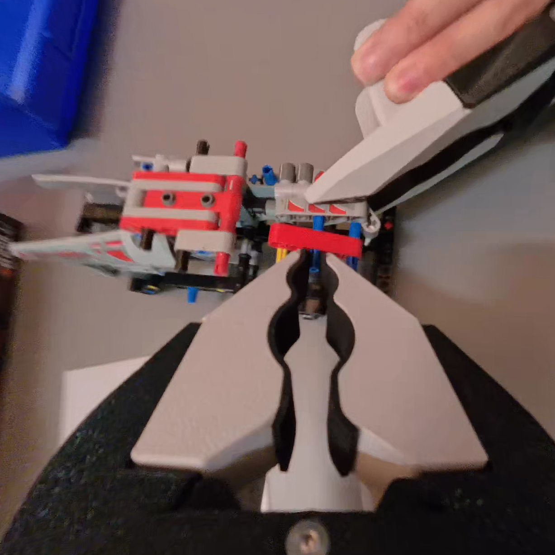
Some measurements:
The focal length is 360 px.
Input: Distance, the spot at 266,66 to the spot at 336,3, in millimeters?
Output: 69 mm
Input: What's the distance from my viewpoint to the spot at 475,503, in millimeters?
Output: 54 mm
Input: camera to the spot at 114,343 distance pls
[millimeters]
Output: 243 mm
